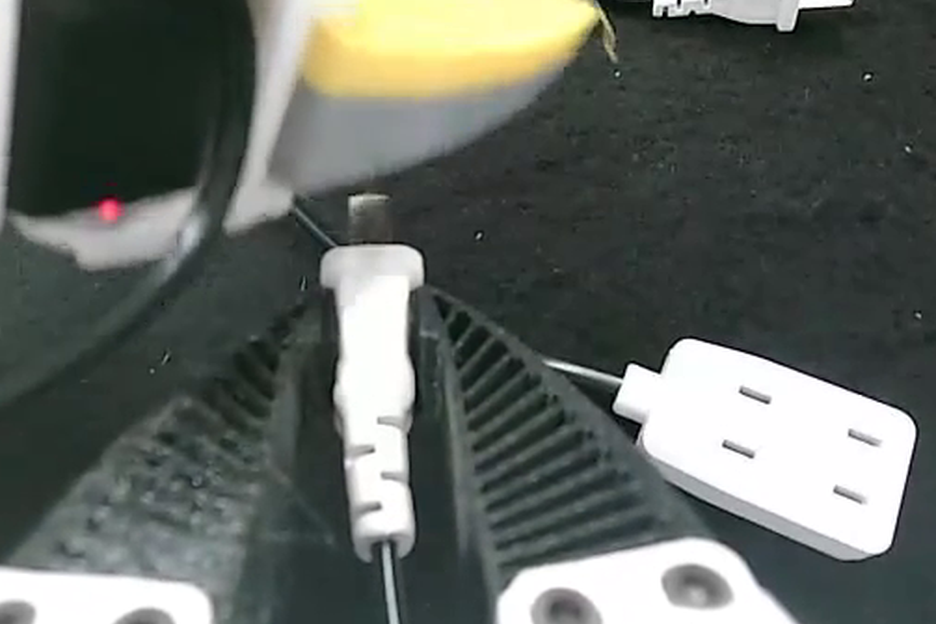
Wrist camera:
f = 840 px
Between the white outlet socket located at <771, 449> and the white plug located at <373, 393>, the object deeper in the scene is the white outlet socket.
